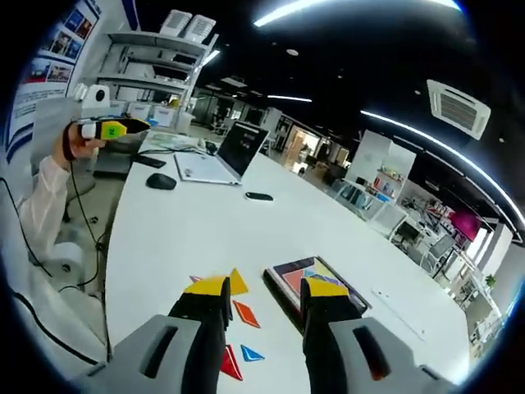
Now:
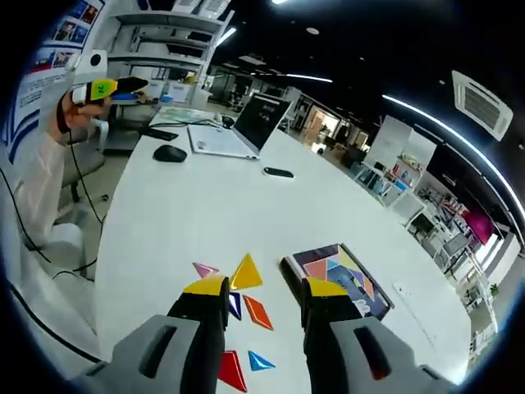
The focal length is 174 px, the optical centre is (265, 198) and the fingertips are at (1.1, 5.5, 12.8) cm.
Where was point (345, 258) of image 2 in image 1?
[321, 268]
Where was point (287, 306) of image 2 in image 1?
[272, 309]
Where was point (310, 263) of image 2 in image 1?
[288, 273]
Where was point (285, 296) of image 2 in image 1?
[269, 301]
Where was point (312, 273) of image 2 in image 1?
[290, 282]
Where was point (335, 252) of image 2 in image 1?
[312, 263]
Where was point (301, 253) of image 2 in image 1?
[280, 265]
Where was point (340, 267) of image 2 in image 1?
[316, 275]
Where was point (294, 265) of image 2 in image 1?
[275, 275]
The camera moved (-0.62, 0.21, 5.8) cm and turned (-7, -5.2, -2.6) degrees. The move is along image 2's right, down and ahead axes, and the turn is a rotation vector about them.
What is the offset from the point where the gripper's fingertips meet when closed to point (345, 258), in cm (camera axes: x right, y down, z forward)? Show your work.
In image 1: (321, 268)
Lens distortion: too large to triangulate
Depth ≈ 31.5 cm
Right of the camera ≈ 16.5 cm
Down from the camera ≈ 12.5 cm
Offset = (right, down, depth) − fingertips = (16.5, 12.5, 31.5) − (1.1, 5.5, 12.8) = (15.4, 7.0, 18.7) cm
Is that point where the fingertips would close? no
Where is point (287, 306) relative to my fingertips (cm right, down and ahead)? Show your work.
In image 1: (272, 309)
Lens distortion: too large to triangulate
Depth ≈ 21.3 cm
Right of the camera ≈ 3.2 cm
Down from the camera ≈ 15.5 cm
Offset = (right, down, depth) − fingertips = (3.2, 15.5, 21.3) − (1.1, 5.5, 12.8) = (2.1, 10.0, 8.5) cm
Is that point where the fingertips would close? no
